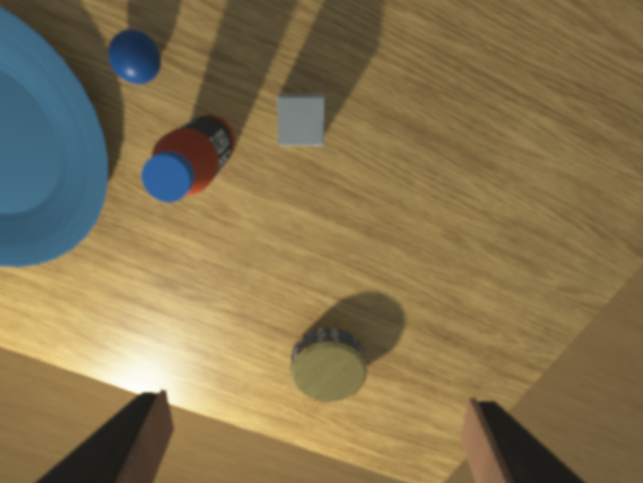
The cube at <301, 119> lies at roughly 13.9 inches from the camera.
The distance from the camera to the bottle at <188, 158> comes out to 10.9 inches.
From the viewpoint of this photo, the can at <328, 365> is 17.8 inches away.
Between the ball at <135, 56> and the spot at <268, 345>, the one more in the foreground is the ball at <135, 56>.
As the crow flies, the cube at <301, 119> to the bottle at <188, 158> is 4.4 inches.
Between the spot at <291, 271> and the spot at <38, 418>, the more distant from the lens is the spot at <38, 418>.
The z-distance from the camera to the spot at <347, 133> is 15.6 inches.
